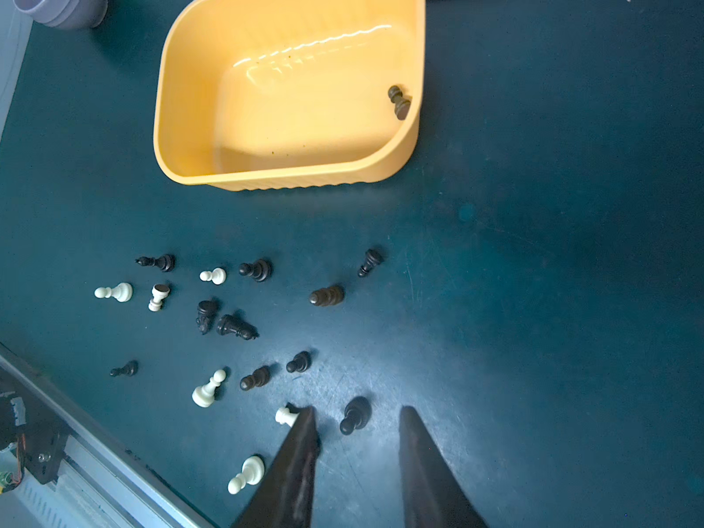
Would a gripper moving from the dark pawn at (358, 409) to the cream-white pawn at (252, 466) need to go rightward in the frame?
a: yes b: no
b
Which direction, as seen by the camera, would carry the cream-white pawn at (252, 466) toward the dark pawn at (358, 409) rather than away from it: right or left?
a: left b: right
b
